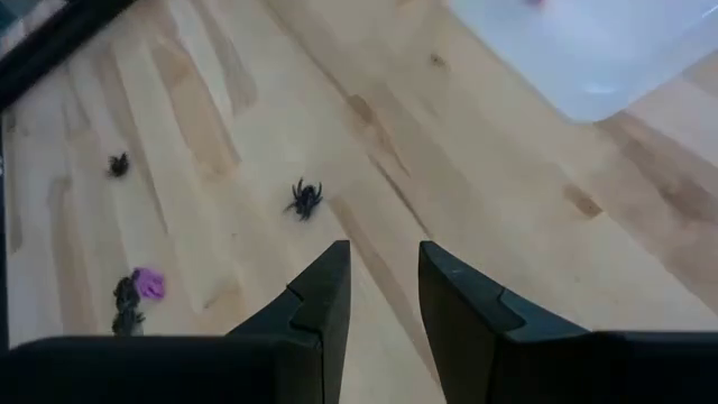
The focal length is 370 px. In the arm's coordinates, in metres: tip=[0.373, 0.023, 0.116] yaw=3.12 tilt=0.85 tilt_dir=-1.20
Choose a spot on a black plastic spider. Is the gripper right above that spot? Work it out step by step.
Black plastic spider: pixel (307, 195)
Going straight down, the gripper lands at: (454, 308)
Gap right in the picture ≈ -0.097 m
Gap up in the picture ≈ 0.084 m
Picture right, in the arm's axes = (cos(yaw), sin(yaw)) = (cos(3.12), sin(3.12)) = (-1.000, 0.022)
Picture up, in the arm's axes = (-sin(yaw), cos(yaw)) = (-0.022, -1.000)
Move = gap right × picture right + gap up × picture up = -0.097 × (-1.000, 0.022) + 0.084 × (-0.022, -1.000) = (0.095, -0.086) m
Goal = tip + move = (0.373, 0.023) + (0.095, -0.086) = (0.468, -0.063) m
Distance to move = √(0.095² + (-0.086)²) = 0.128 m
Lined up (within 0.02 m)? 0.128 ≥ 0.02, so no
